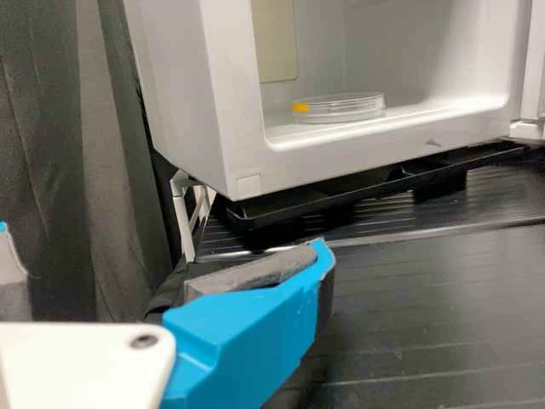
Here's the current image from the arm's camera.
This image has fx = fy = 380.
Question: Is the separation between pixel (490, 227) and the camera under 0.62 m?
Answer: Yes

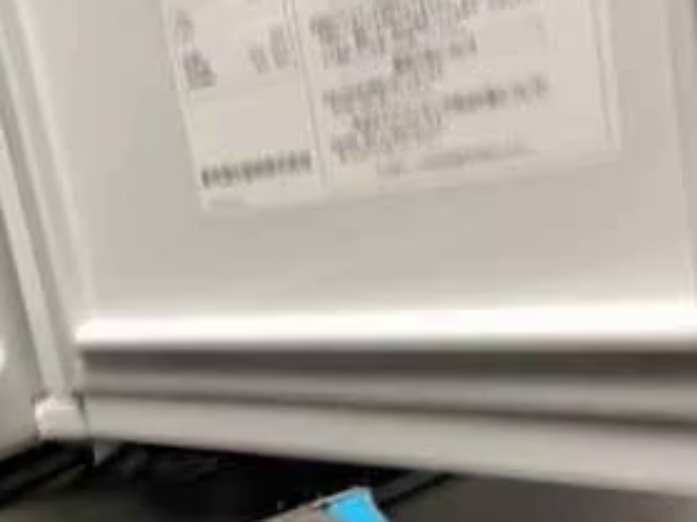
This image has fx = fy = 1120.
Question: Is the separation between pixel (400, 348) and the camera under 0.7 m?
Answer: Yes

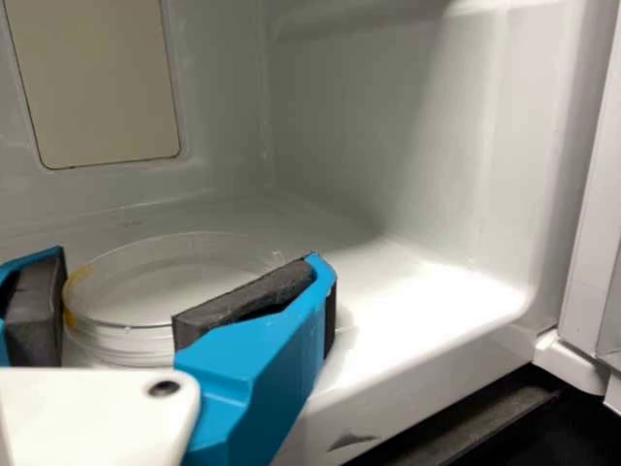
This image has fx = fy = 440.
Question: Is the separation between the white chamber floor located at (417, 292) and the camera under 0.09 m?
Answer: No

